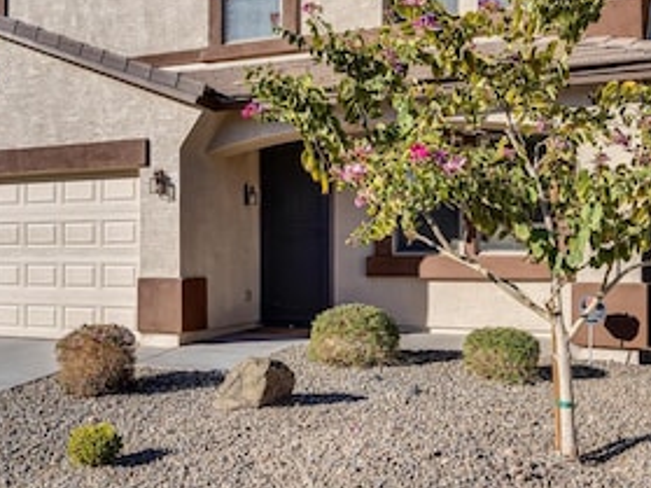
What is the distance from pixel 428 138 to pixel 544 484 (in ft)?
7.88

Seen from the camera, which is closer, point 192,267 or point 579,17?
point 579,17

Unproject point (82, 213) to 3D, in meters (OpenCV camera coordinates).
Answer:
(-3.61, -0.45, 12.11)

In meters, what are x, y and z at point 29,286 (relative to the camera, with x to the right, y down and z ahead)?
(-4.52, 0.64, 12.31)

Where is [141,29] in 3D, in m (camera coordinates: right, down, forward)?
(-3.23, -3.76, 14.38)

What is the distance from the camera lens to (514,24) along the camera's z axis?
6431 mm

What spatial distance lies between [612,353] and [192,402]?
556 cm

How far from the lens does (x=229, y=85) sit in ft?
41.7

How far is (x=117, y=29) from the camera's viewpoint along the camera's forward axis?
1452 cm

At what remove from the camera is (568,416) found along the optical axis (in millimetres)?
6245

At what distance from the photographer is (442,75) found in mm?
6604

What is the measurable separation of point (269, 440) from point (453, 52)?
326 cm

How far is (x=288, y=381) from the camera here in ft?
25.3

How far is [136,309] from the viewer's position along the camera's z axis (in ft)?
38.4

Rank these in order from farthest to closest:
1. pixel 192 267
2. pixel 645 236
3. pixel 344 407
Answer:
pixel 192 267 → pixel 344 407 → pixel 645 236

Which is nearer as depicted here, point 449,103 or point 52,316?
point 449,103

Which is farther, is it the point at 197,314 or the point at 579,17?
the point at 197,314

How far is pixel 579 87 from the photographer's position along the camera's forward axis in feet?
36.3

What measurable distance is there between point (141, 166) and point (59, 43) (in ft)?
7.37

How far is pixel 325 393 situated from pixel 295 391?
0.98 feet

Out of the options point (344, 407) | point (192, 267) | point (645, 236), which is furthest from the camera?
point (192, 267)

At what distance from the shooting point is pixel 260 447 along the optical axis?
6.41 meters

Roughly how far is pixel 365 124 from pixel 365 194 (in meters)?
0.69
